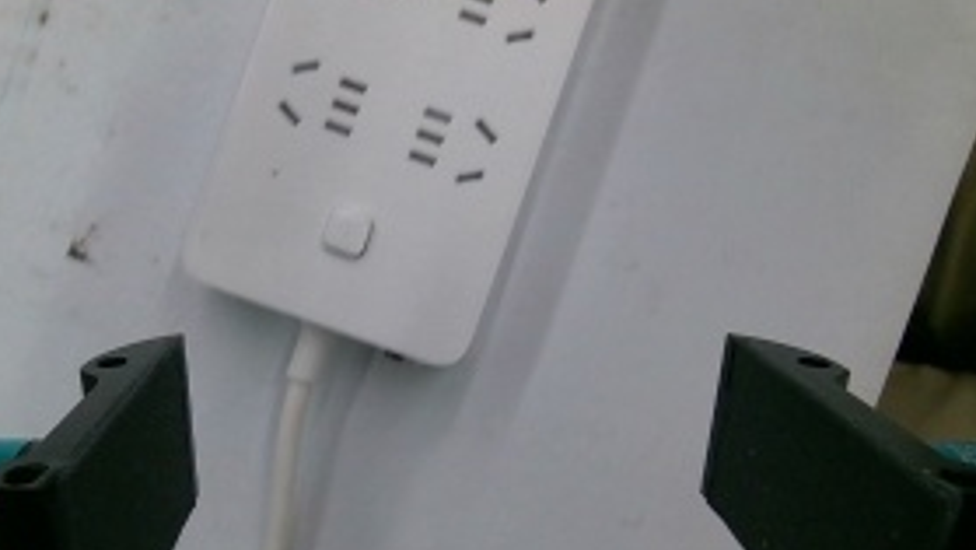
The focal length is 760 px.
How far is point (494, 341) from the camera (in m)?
0.244
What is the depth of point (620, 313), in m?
0.244
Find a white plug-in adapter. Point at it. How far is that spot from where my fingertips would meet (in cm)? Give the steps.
Where the fingertips would meet: pixel (449, 425), depth ≈ 11.4 cm
White plug-in adapter: pixel (414, 54), depth ≈ 21.3 cm
Forward = object depth - fingertip depth = 21.3 - 11.4 = 9.9 cm
Right of the fingertips ≈ -0.1 cm
Down from the fingertips ≈ -9.8 cm
Straight-line distance = sqrt(forward^2 + right^2 + down^2) = sqrt(9.9^2 + (-0.1)^2 + (-9.8)^2) = 13.9 cm
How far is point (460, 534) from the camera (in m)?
0.246
